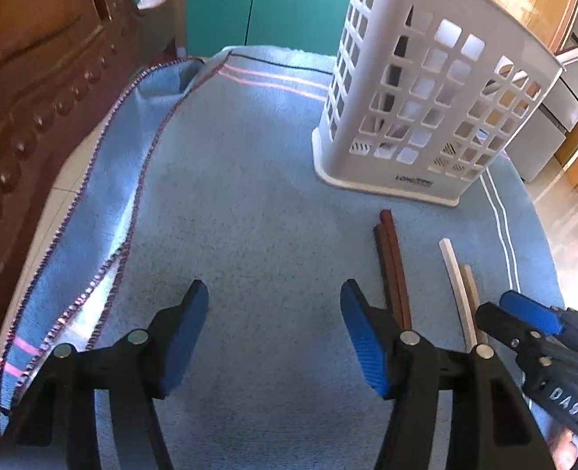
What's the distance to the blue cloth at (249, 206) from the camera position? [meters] 0.152 meters.
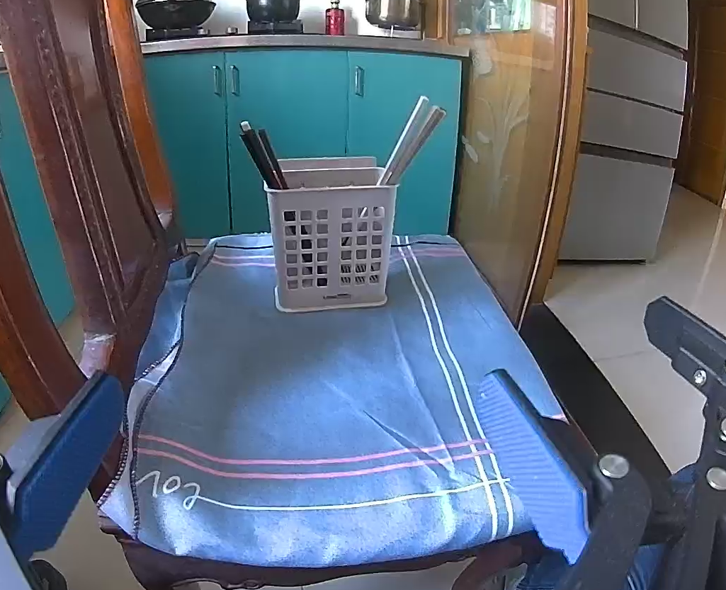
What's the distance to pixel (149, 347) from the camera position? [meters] 0.404 meters.
